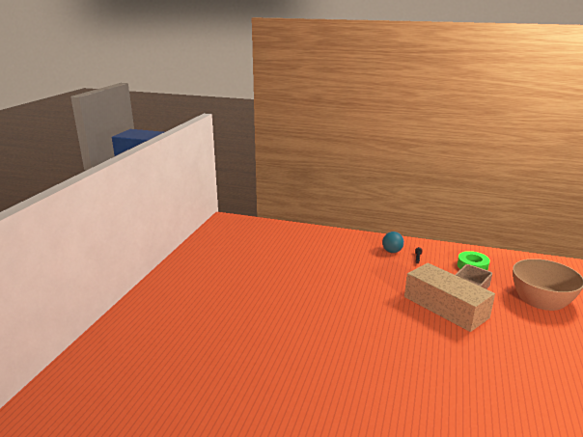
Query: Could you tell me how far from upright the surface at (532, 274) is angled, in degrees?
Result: 24°.
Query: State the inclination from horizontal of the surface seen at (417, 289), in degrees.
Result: 90°.
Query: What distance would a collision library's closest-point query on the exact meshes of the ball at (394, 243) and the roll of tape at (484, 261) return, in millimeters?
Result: 109 mm.
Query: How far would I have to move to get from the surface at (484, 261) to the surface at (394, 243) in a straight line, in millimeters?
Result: 174 mm.
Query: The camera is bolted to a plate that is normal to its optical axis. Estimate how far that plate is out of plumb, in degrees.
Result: 24°.
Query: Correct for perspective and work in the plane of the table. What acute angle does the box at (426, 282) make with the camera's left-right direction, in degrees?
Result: 50°.
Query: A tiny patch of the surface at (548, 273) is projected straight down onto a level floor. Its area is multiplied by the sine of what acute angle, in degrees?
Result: 20°.
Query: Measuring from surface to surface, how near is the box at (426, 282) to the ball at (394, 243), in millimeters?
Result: 115 mm.
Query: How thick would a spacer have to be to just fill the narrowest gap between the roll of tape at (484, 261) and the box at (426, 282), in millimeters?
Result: 103 mm.
